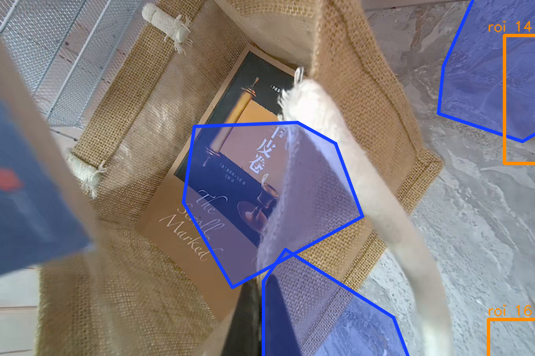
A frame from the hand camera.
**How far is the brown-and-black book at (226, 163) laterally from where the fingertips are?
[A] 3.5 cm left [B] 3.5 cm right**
A

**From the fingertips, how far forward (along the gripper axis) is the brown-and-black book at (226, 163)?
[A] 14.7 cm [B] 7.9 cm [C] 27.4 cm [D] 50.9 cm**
A

